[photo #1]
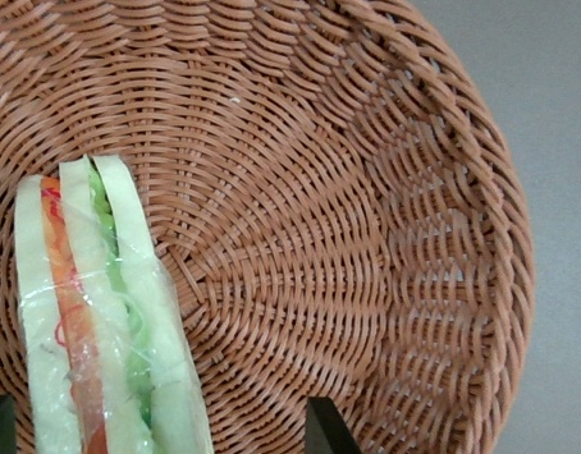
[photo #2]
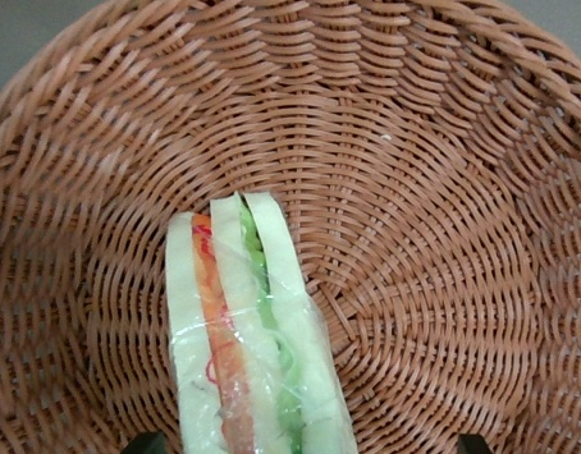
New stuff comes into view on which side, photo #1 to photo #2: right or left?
left
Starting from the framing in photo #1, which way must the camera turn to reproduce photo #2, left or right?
left
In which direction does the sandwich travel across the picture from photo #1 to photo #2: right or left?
right
